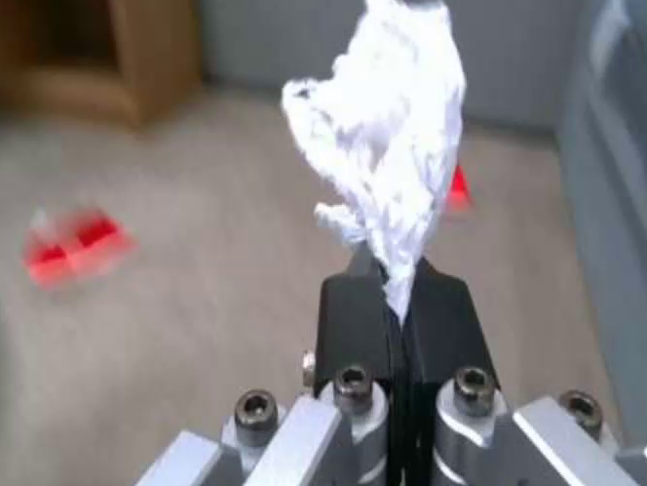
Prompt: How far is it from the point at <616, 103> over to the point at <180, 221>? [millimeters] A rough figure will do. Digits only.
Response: 721

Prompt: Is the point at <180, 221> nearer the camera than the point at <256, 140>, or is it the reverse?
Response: point at <180, 221>

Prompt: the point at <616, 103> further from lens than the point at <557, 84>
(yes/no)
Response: no

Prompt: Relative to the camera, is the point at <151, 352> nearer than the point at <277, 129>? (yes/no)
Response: yes

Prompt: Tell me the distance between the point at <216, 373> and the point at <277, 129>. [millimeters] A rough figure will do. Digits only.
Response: 648

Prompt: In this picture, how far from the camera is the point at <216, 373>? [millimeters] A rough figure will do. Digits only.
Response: 632

